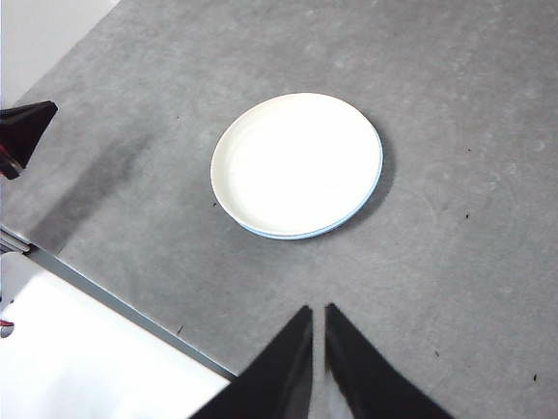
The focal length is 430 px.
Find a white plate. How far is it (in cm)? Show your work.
Location: (296, 163)
Edge pixels: (239, 222), (354, 107)
Size in pixels = √((354 - 239)² + (222 - 107)²) = 163 px
Real size ≈ 19.7 cm
Depth = focal length · real size / size in pixels = 430 · 19.7 / 163 = 52.0 cm
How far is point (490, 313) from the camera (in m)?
0.406
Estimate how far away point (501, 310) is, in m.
0.405
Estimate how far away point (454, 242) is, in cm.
44.8
